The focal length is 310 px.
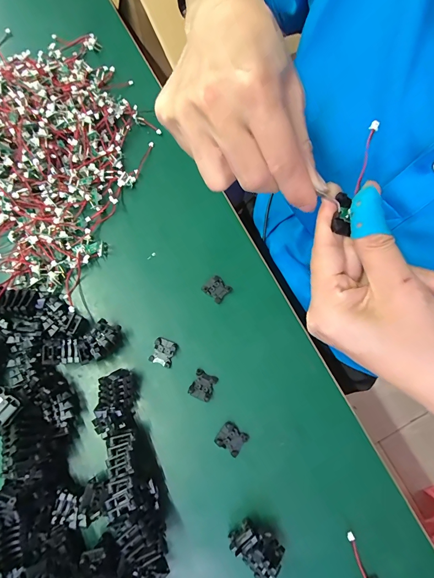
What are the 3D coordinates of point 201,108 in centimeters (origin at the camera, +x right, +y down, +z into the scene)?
(-0.8, -9.0, 15.5)

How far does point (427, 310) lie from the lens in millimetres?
161

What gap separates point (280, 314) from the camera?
31.3 cm

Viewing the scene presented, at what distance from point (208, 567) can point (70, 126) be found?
0.428 m

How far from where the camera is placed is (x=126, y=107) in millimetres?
364

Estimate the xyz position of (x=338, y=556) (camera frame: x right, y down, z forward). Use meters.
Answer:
(0.100, 0.219, 0.255)

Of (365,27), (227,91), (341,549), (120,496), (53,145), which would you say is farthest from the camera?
(53,145)

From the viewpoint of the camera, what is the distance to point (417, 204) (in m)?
0.207

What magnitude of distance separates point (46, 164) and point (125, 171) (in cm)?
7.8

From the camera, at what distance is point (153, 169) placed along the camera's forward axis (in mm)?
351

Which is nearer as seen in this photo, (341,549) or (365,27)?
(365,27)

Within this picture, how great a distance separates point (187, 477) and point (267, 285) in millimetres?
189

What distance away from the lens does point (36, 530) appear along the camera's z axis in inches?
9.14

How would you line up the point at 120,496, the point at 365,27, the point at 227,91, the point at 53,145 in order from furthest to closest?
the point at 53,145 > the point at 120,496 > the point at 365,27 > the point at 227,91

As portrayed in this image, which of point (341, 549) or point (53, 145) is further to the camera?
point (53, 145)

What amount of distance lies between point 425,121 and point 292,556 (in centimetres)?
33.8

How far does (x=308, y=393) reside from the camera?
28.5 centimetres

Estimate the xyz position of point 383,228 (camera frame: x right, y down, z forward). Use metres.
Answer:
(0.091, -0.033, 0.170)

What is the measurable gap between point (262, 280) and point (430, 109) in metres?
0.184

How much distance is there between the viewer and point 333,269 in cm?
17.7

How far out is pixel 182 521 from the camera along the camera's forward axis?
0.850 feet

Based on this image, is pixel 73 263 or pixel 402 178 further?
pixel 73 263
